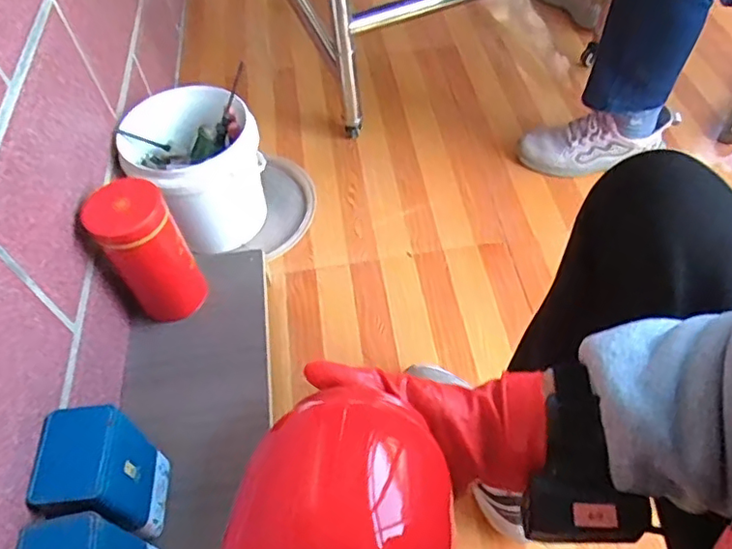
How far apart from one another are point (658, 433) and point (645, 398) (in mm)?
19

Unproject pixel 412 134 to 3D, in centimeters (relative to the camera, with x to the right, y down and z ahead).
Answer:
(9.7, -29.1, 120.2)

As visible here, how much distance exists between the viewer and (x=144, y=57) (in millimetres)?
1186

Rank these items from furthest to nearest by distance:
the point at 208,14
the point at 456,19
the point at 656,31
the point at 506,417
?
the point at 208,14, the point at 456,19, the point at 656,31, the point at 506,417

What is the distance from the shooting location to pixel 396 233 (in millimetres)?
1044

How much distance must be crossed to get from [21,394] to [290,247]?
51.3 cm

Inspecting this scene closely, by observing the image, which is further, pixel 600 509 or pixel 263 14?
pixel 263 14

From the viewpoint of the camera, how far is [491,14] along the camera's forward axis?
4.998 feet

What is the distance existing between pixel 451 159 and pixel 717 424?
883 mm

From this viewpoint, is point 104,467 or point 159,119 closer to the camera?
point 104,467

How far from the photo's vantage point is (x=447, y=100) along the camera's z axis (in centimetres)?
131.0

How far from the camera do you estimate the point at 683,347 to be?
339 millimetres

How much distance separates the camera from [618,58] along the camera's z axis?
2.975ft

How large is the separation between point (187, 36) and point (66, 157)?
1033 millimetres

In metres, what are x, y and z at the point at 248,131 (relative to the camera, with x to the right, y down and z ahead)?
(-0.196, -0.237, 0.959)

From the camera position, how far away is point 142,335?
0.848 m

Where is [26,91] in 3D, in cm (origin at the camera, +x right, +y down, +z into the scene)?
(-40.2, -21.7, 68.5)

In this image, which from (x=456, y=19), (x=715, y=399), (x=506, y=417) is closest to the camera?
(x=715, y=399)

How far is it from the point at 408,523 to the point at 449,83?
1220mm

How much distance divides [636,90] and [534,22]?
0.647 metres

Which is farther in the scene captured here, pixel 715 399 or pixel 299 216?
pixel 299 216

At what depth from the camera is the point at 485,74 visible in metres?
1.369

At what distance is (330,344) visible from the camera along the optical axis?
2.981ft
